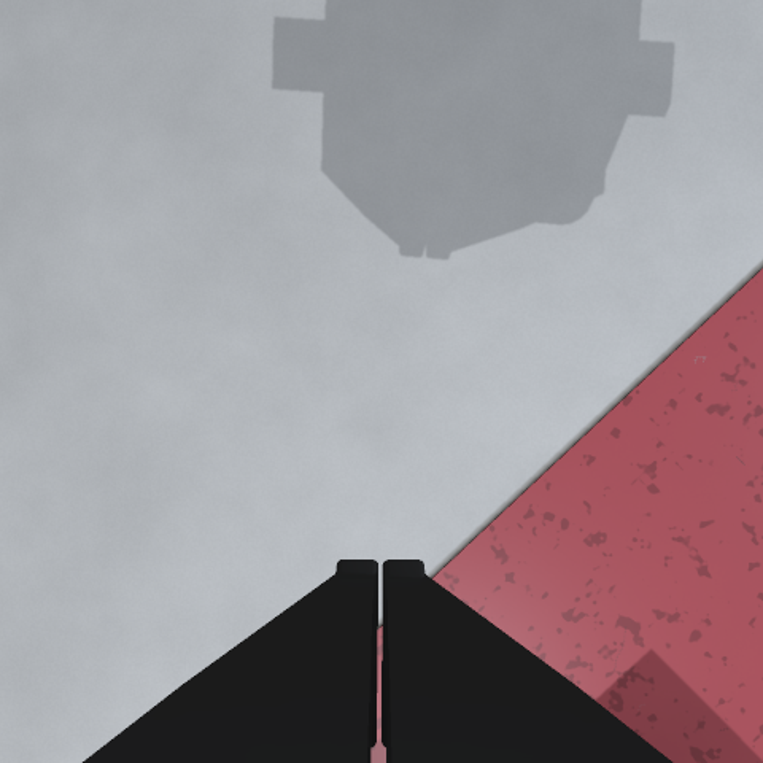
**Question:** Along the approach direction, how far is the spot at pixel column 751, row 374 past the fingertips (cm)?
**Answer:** 9 cm

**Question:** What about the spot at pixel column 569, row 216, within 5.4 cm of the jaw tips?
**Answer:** no

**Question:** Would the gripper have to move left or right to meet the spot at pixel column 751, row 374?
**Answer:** right

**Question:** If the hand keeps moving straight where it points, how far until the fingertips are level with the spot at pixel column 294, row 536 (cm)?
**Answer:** 9 cm

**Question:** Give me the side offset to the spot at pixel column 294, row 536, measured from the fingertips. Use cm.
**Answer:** left by 3 cm

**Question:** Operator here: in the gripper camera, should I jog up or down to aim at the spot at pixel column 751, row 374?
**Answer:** up

